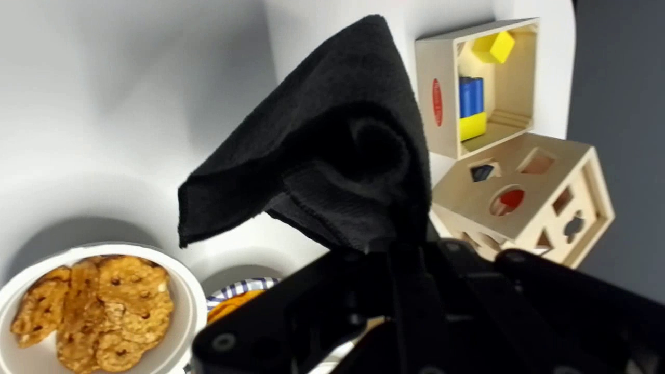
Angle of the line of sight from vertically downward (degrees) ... 34°
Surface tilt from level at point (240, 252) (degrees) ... 0°
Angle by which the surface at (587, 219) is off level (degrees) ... 2°
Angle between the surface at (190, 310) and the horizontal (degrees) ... 59°
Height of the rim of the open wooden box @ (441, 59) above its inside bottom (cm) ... 5.6 centimeters
